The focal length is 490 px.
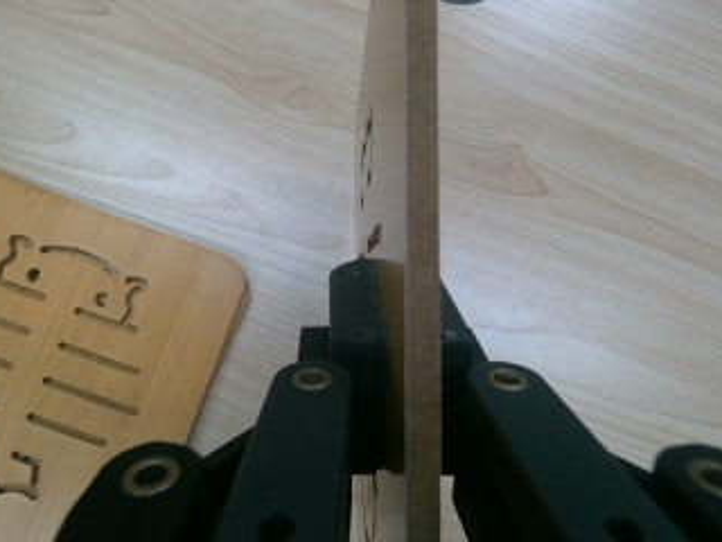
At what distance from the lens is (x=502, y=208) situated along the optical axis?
0.230 metres

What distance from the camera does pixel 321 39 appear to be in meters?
0.240

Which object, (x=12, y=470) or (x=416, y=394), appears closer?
(x=416, y=394)

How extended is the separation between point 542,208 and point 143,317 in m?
0.184

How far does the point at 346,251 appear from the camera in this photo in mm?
220

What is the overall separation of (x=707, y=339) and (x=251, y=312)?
204 millimetres

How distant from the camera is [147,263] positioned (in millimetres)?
205

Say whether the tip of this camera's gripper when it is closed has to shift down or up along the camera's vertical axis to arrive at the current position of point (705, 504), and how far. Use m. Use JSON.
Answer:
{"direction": "down", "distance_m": 0.018}

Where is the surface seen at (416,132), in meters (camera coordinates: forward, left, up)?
(0.072, -0.008, 0.020)

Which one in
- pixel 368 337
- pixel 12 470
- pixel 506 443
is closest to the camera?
pixel 506 443

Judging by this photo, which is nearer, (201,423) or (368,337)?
(368,337)

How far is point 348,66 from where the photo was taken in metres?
0.238

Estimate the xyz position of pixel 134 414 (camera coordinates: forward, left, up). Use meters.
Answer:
(0.192, 0.091, -0.057)

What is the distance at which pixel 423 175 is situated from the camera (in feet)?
0.235

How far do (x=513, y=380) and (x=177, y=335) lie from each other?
0.159 m

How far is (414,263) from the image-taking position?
0.070 metres

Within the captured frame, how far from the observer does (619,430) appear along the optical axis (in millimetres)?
214

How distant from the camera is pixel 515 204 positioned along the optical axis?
23.1 centimetres

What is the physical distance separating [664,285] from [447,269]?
10.0 centimetres

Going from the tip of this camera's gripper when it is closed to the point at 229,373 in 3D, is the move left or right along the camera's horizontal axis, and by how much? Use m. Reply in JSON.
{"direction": "left", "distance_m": 0.060}

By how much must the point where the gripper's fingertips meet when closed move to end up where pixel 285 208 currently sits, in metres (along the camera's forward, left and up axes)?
(0.109, 0.038, 0.035)

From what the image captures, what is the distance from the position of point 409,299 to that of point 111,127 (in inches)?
8.21

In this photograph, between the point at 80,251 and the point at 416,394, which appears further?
the point at 80,251

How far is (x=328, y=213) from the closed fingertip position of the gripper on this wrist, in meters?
0.116

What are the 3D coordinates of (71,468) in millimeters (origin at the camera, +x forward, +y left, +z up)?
(185, 113, -77)

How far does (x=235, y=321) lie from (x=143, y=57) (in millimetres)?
137

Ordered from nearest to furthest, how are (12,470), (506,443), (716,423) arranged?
1. (506,443)
2. (12,470)
3. (716,423)
